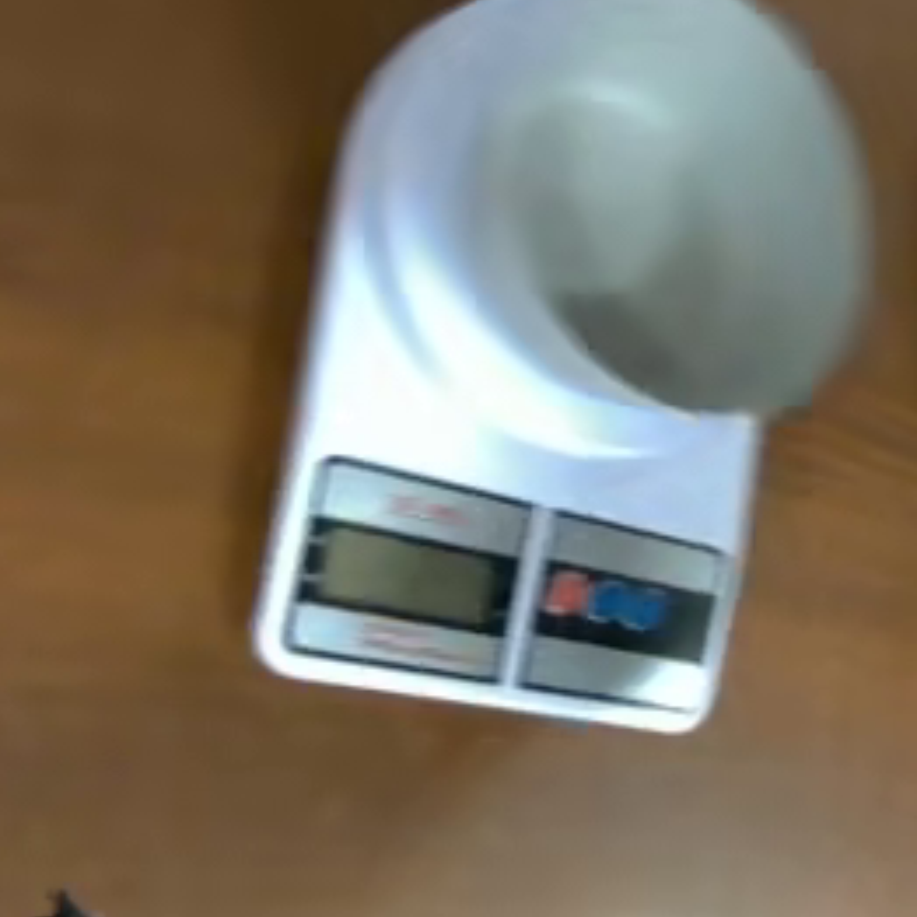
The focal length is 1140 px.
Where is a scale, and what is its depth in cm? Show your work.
Position in the image: (512, 498)
Edge pixels: (319, 292), (811, 384)
Span in the image = sqrt((811 - 319)^2 + (384 - 292)^2) = 501 px
Actual span ≈ 13.7 cm
Distance from the camera = focal length * actual span / span in the image = 1140 * 13.7 / 501 = 31.2 cm
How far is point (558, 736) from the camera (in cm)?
36.4
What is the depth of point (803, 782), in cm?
41.5
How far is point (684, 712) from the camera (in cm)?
36.8
